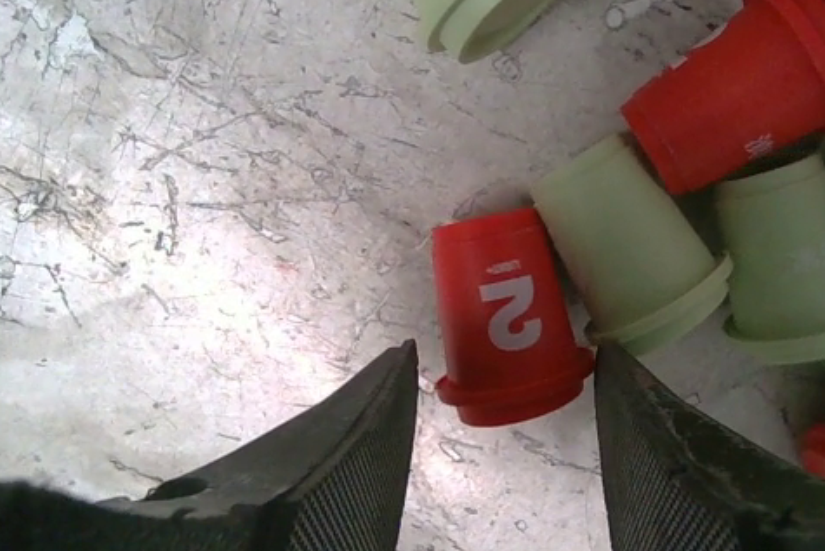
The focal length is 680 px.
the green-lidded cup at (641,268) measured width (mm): 28
